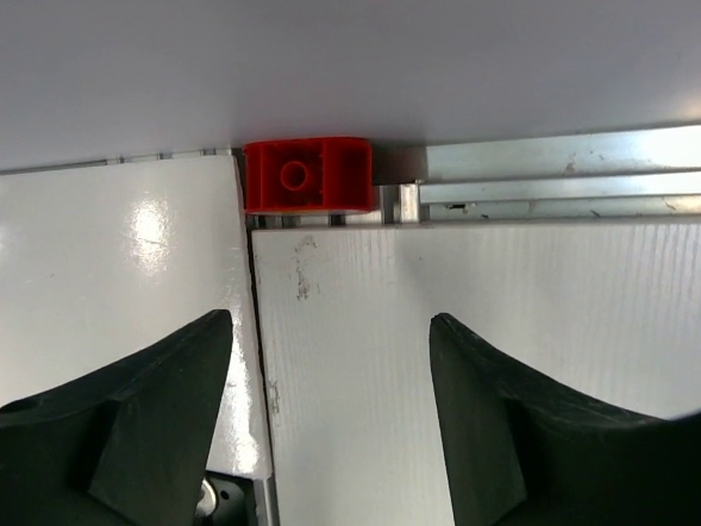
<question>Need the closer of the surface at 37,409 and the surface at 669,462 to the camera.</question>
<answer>the surface at 669,462</answer>
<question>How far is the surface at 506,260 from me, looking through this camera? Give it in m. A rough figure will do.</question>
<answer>Approximately 0.21 meters.</answer>
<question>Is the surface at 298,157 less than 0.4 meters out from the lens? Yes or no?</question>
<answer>yes</answer>
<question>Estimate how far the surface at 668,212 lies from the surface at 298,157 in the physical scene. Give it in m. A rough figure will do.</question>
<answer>Best guess: 0.16 meters.</answer>
